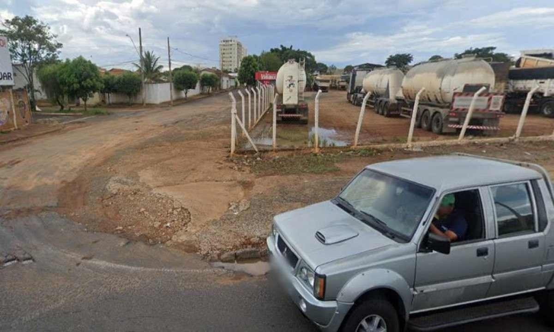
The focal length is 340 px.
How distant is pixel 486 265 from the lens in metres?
3.05

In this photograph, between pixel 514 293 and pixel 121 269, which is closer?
pixel 514 293

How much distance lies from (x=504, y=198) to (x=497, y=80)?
75.2ft

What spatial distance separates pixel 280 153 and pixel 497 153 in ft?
23.5

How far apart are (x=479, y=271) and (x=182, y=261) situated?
347 cm

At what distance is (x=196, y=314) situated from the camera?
136 inches

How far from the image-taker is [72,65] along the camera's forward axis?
91.1 feet

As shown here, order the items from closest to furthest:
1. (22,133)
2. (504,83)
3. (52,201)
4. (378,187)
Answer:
1. (378,187)
2. (52,201)
3. (22,133)
4. (504,83)

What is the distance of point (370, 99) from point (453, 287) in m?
26.9

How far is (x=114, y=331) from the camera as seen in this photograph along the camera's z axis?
3.17 metres

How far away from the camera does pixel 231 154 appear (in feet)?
33.7

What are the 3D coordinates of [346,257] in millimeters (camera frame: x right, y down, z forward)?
(552, 728, 2734)

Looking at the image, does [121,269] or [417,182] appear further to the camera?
[121,269]

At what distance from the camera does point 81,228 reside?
5.73 metres

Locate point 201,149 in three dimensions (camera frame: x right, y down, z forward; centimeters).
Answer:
(-258, -56, 1167)

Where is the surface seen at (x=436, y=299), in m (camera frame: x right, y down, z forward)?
(1.36, 1.14, 2.94)

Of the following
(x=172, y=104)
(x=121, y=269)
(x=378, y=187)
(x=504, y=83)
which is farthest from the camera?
(x=172, y=104)

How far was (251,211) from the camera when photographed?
627 cm

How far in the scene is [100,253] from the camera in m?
4.83

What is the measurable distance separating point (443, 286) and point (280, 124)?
16.3 metres

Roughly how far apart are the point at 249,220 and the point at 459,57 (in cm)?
1697

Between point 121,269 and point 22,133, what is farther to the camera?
point 22,133

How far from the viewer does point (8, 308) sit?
353 centimetres
